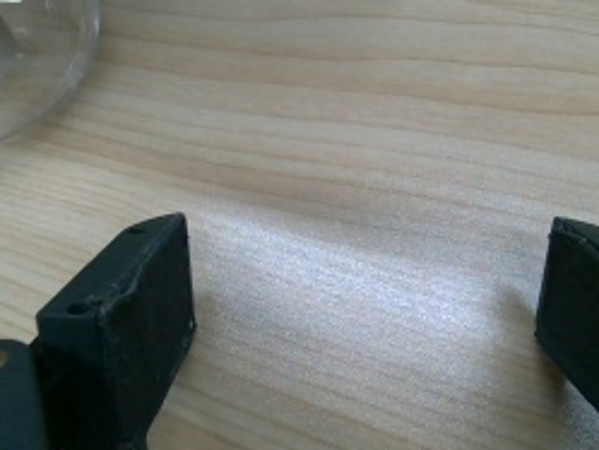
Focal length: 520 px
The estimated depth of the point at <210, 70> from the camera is 14 cm.
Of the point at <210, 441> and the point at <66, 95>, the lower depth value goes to the point at <210, 441>.
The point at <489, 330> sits 10 cm from the camera.
